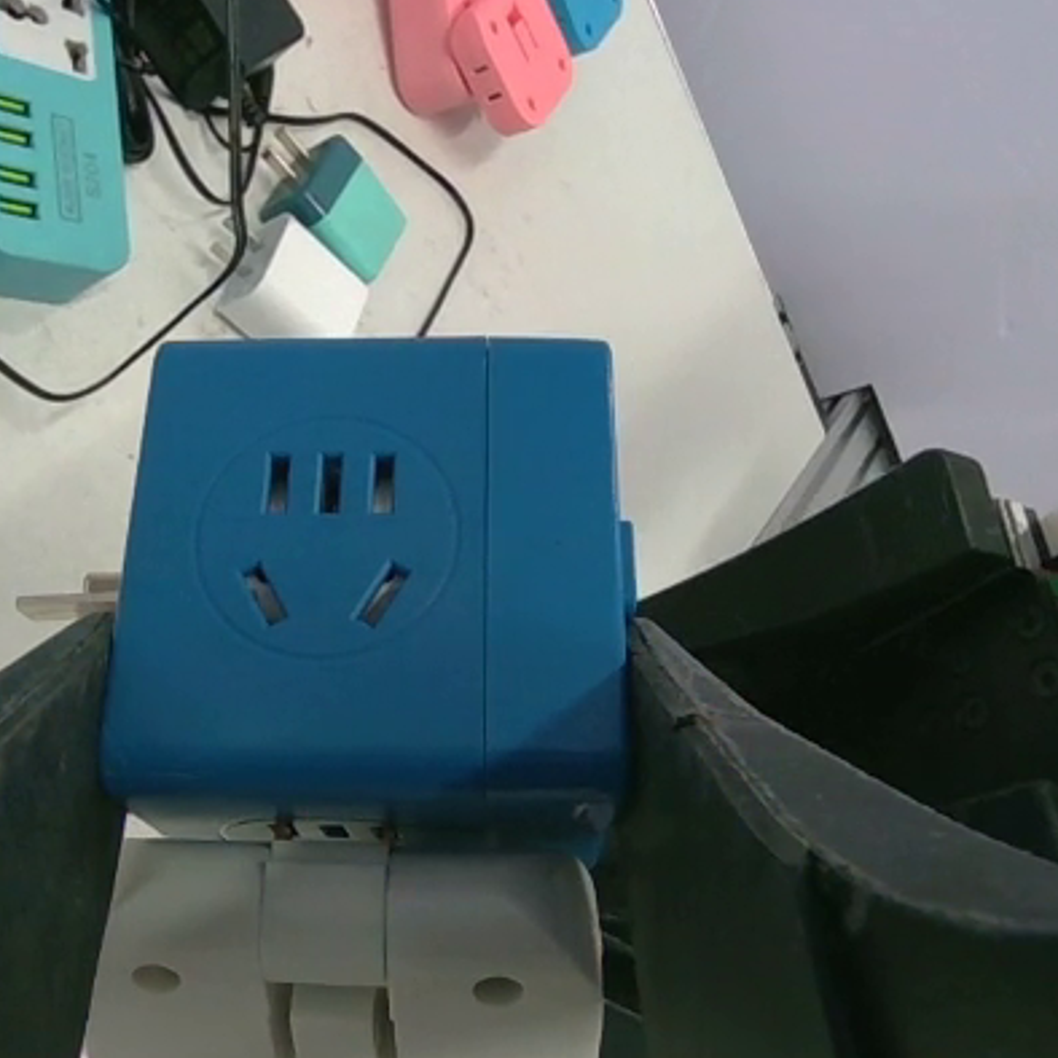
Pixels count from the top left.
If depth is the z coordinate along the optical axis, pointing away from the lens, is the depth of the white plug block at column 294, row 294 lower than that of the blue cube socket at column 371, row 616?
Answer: No
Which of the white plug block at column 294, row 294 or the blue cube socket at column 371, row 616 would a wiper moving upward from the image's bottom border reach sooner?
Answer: The blue cube socket
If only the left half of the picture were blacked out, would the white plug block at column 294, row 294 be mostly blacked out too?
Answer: Yes
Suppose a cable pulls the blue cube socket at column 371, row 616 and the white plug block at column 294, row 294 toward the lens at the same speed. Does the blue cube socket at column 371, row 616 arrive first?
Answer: Yes
